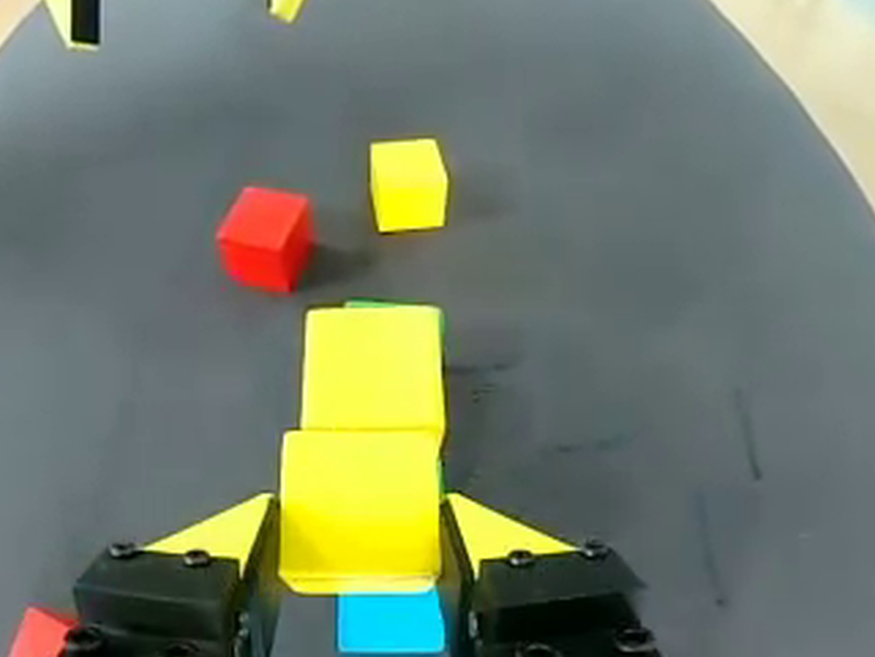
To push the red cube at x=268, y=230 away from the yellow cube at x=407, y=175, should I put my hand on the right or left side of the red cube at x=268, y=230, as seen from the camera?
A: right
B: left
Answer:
A
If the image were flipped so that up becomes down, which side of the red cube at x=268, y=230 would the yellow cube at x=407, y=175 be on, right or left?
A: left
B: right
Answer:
B
